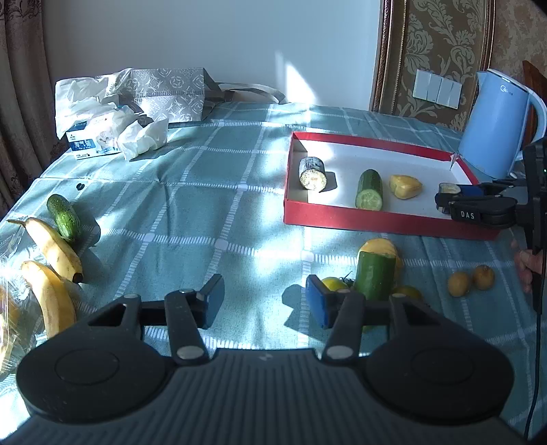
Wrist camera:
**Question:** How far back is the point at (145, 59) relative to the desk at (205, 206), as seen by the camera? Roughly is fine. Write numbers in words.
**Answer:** Thirty-seven centimetres.

